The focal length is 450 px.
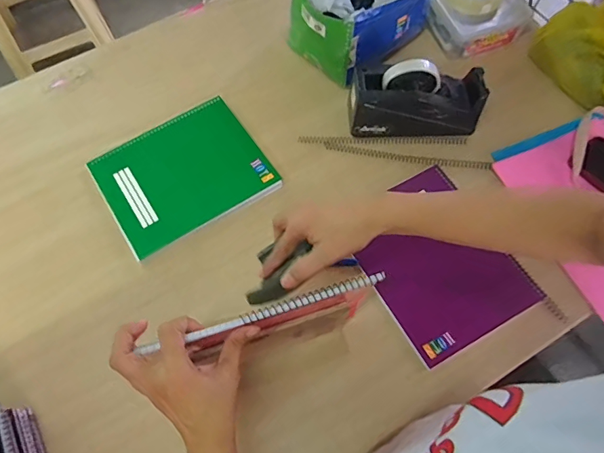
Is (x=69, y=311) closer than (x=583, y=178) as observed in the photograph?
Yes

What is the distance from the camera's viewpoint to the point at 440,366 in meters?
0.607

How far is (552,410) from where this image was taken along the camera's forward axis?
0.260m

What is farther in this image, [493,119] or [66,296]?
[493,119]

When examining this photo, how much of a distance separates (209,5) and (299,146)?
1.199 feet

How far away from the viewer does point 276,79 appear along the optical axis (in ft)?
2.691

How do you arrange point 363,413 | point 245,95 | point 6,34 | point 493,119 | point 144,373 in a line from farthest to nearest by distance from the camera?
point 6,34
point 493,119
point 245,95
point 363,413
point 144,373

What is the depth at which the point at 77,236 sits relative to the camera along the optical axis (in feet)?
2.225

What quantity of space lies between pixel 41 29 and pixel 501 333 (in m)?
2.659

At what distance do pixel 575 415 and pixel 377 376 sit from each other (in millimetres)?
371

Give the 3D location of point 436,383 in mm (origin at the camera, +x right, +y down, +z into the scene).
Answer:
(176, 207, 602)

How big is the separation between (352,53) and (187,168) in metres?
0.344

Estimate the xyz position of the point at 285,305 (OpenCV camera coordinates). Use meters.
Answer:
(-0.016, 0.074, 0.419)

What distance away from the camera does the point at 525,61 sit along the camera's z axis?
880 millimetres

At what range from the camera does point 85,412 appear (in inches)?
23.52

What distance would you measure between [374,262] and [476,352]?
0.593ft

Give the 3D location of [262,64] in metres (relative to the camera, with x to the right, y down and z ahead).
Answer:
(-0.074, -0.299, 0.826)

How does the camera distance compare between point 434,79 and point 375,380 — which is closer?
point 375,380

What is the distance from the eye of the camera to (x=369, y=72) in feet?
2.330

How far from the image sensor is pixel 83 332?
616 millimetres

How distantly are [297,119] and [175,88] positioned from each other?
23.0 cm

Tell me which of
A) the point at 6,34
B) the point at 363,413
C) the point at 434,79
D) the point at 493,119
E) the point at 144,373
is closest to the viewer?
the point at 144,373

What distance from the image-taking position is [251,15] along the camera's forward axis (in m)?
0.866
